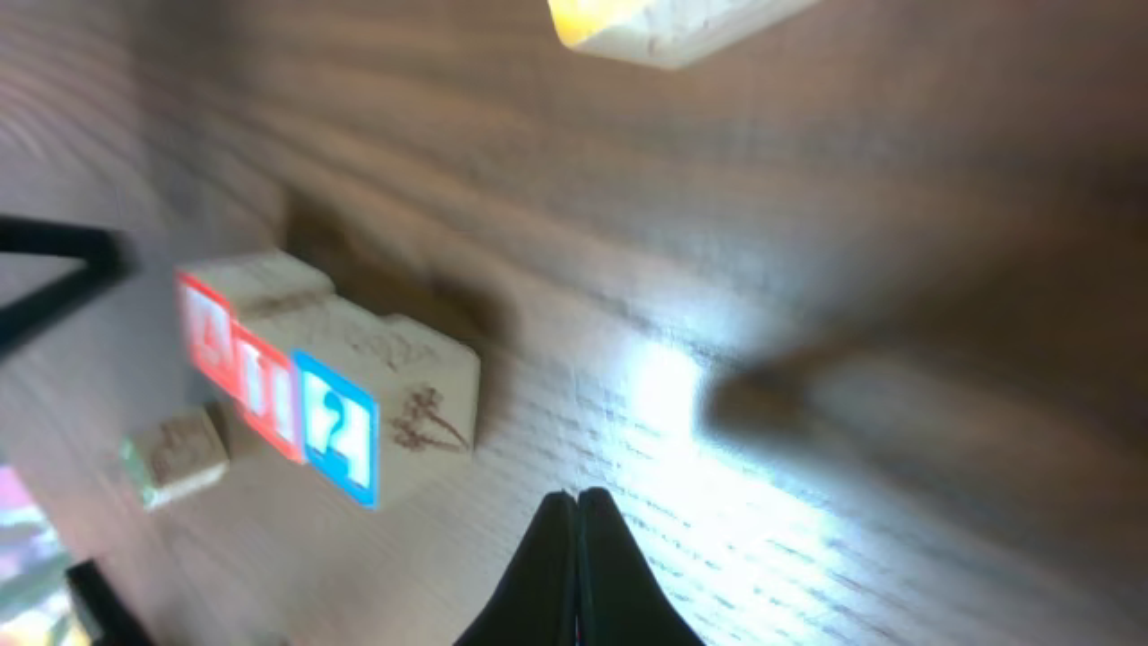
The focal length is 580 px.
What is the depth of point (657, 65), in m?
0.097
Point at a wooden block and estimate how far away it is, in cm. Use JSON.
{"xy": [384, 397], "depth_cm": 11.9}
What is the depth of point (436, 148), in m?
0.133
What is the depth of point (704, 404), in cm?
10.7
